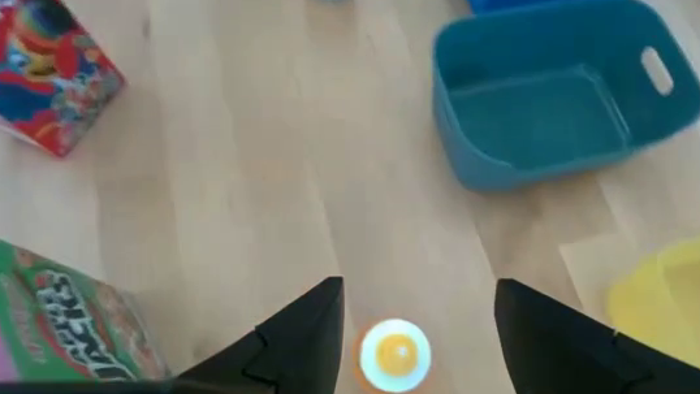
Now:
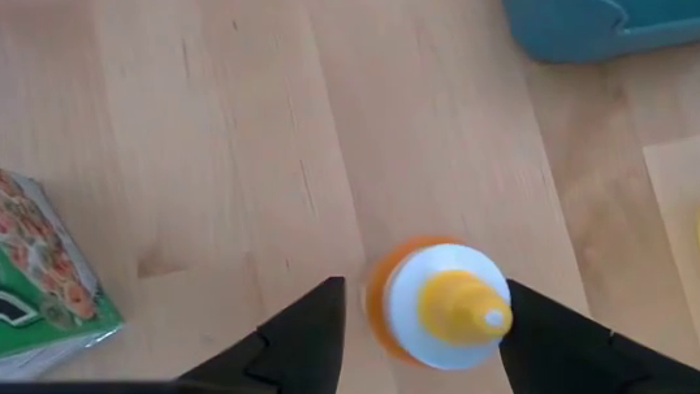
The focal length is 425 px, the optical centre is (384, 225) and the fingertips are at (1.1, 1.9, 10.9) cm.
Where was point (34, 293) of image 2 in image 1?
[134, 367]
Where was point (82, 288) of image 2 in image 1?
[157, 366]
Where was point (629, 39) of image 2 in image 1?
[528, 178]
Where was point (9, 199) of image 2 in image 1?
[118, 307]
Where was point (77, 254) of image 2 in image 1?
[152, 344]
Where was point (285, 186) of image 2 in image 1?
[298, 286]
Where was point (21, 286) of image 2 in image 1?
[128, 362]
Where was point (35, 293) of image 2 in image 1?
[134, 367]
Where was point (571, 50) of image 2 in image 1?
[492, 185]
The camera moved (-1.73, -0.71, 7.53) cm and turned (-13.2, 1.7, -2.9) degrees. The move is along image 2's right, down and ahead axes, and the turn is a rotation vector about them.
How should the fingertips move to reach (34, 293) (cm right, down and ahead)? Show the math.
Same point in image 1: (134, 367)
Lens distortion: small
Without the rotation = (134, 367) rotated by (13.2, -1.7, 2.9) degrees = (124, 253)
Parallax in x = 124 - 34 = 90 px
Pixels from centre = 124 - 384 = -260 px
Depth = (focal length · move right - pixels from centre · move ahead) / parallax = (425 · (-1.73) - (-260) · 7.53) / 90 = (-735.25 - (-1957.8)) / 90 = 1222.55 / 90 = 13.6 cm
Right of the camera ≈ -11.4 cm
Down from the camera ≈ 2.2 cm
From the fingertips = (right, down, depth) - fingertips = (-11.4, 2.2, 13.6) - (1.1, 1.9, 10.9) = (-12.5, 0.3, 2.7) cm
Between the fingers? no
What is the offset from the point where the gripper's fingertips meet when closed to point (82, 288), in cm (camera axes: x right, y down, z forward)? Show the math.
Same point in image 1: (157, 366)
Lens distortion: small
Without the rotation = (157, 366) rotated by (13.2, -1.7, 2.9) degrees = (147, 253)
Parallax in x = 147 - 82 = 65 px
Pixels from centre = 147 - 384 = -237 px
Depth = (focal length · move right - pixels from centre · move ahead) / parallax = (425 · (-1.73) - (-237) · 7.53) / 65 = (-735.25 - (-1784.61)) / 65 = 1049.36 / 65 = 16.1 cm
Right of the camera = (x - centre x) · depth / focal length = (82 - 384) · 16.1 / 425 = -11.4 cm
Down from the camera = (y - centre y) · depth / focal length = (288 - 225) · 16.1 / 425 = 2.4 cm
From the fingertips = (right, down, depth) - fingertips = (-11.4, 2.4, 16.1) - (1.1, 1.9, 10.9) = (-12.5, 0.5, 5.2) cm
Between the fingers? no
